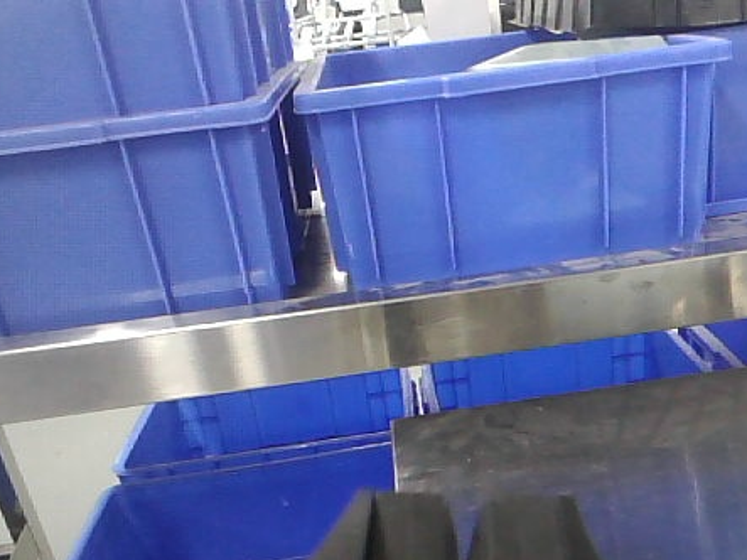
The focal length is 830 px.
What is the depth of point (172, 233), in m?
0.662
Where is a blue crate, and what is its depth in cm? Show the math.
Pixel: (569, 159)
Endpoints: (320, 174), (707, 129)
Apparent size = sqrt((707 - 320)^2 + (174 - 129)^2) = 390 px
True size: about 31.6 cm
Distance = focal length * true size / apparent size = 830 * 31.6 / 390 = 67.3 cm
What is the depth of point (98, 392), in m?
0.652
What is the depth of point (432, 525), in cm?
10.9
